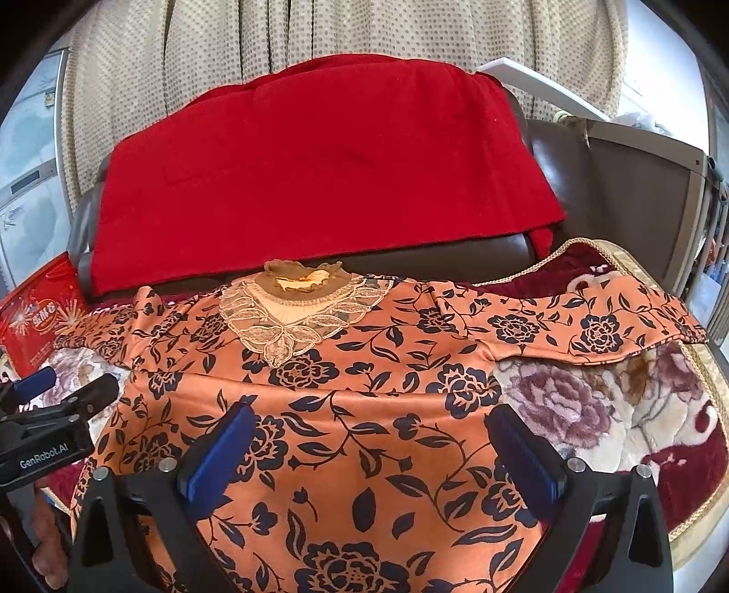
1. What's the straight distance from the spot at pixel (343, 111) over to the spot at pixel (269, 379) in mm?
522mm
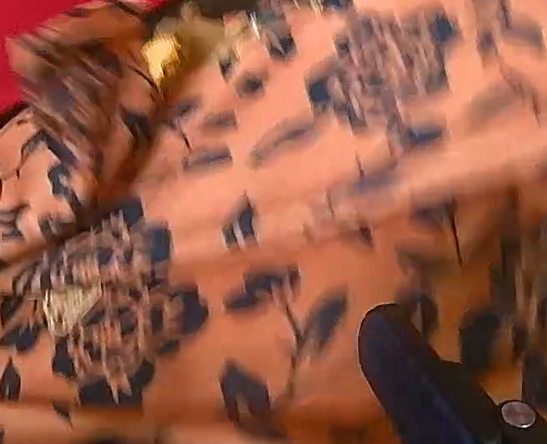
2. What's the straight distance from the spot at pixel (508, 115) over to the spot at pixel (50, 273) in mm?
211mm
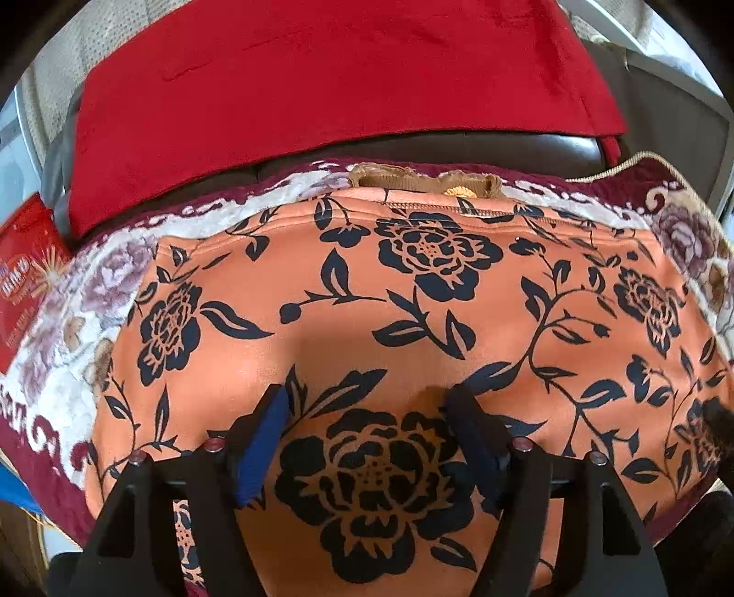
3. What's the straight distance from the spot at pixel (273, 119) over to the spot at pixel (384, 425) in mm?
418mm
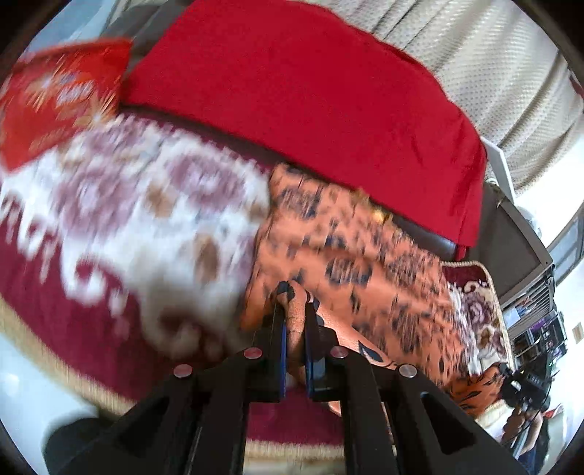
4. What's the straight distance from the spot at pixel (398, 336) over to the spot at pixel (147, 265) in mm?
312mm
